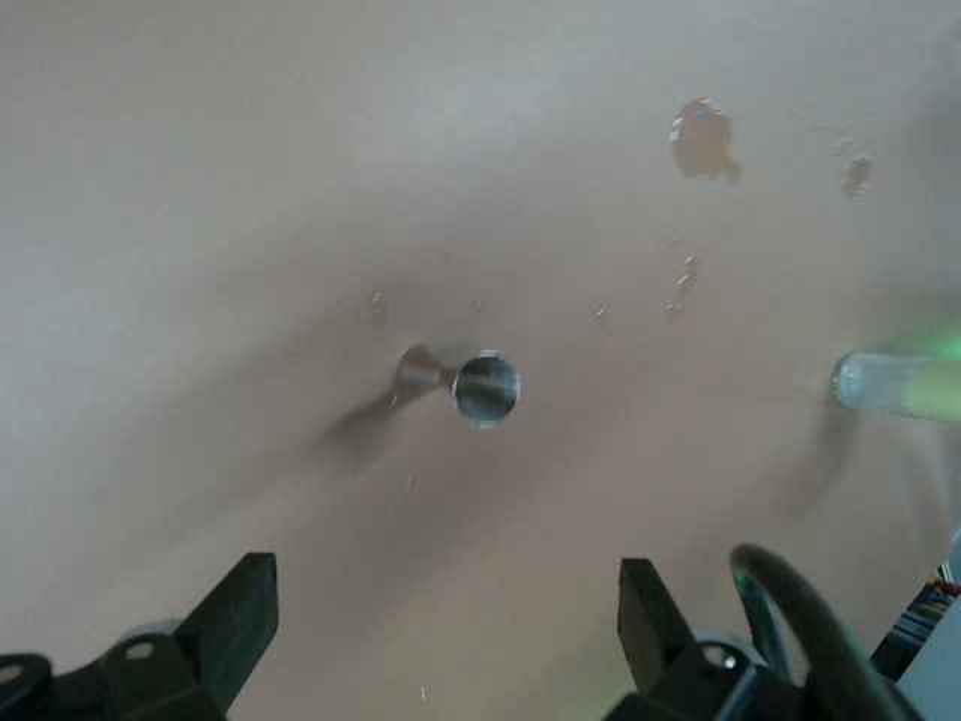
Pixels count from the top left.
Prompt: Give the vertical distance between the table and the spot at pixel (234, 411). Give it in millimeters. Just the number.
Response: 0

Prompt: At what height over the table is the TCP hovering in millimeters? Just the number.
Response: 305

